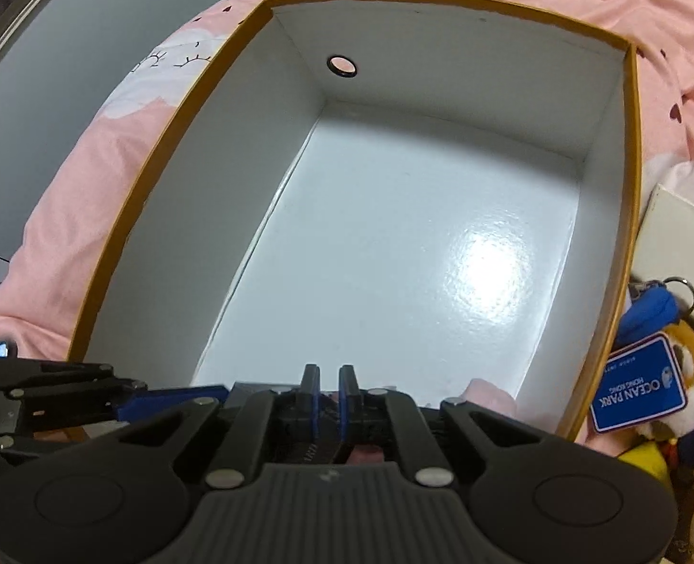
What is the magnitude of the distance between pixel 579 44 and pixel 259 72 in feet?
0.624

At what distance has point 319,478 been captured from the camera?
0.055m

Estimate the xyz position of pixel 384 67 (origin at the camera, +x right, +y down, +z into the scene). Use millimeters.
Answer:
(27, -142, 204)

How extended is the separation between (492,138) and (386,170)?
79 mm

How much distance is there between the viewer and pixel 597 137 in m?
0.156

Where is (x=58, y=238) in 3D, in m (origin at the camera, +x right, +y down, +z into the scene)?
(-0.210, -0.034, 0.195)

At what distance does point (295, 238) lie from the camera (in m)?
0.250

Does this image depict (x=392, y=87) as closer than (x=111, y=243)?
No

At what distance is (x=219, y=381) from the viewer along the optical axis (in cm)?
23.9

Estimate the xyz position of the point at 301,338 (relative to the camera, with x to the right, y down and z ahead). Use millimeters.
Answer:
(-30, 37, 229)

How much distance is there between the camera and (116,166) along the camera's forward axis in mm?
217

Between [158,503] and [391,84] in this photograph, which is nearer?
[158,503]

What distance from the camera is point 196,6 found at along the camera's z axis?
0.906 meters

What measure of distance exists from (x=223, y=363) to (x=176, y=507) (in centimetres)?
21.0

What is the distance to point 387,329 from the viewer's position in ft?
0.692

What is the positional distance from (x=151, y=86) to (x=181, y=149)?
162mm

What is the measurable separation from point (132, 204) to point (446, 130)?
0.679 ft

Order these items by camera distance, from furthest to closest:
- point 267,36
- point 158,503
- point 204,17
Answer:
point 204,17 → point 267,36 → point 158,503

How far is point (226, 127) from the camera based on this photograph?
0.648ft

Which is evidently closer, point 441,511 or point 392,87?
point 441,511

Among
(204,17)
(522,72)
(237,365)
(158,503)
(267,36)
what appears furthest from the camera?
(204,17)

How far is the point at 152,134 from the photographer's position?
23.1 cm

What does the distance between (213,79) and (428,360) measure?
0.207m
